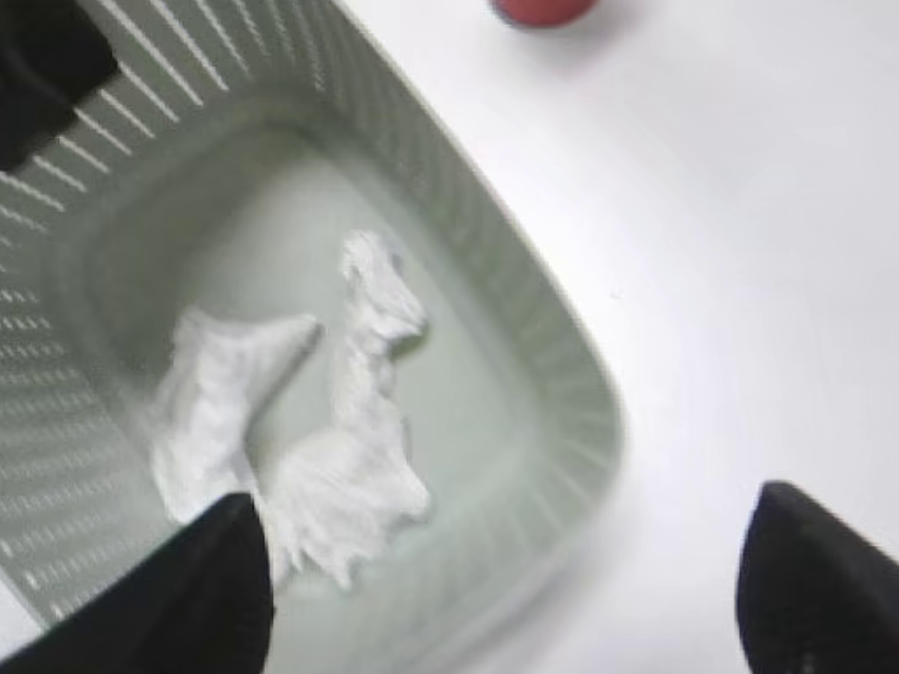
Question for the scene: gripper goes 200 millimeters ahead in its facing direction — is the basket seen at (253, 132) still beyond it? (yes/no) yes
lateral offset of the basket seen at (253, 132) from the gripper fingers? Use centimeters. 10.3 to the left
